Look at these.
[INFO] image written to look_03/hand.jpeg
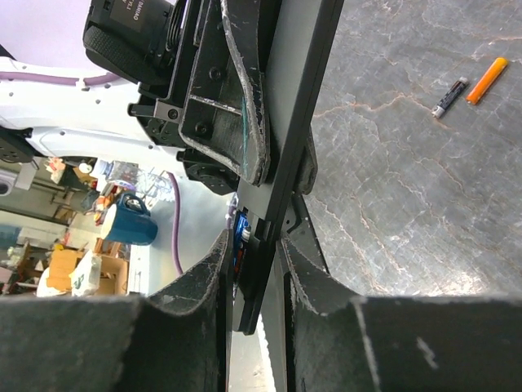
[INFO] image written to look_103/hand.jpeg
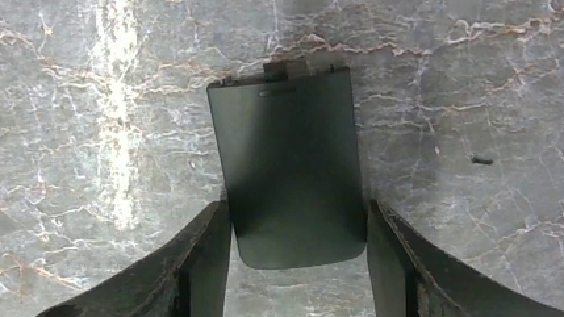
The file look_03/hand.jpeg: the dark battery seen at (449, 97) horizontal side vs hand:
Right.
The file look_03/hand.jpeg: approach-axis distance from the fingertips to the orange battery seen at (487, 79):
18 centimeters.
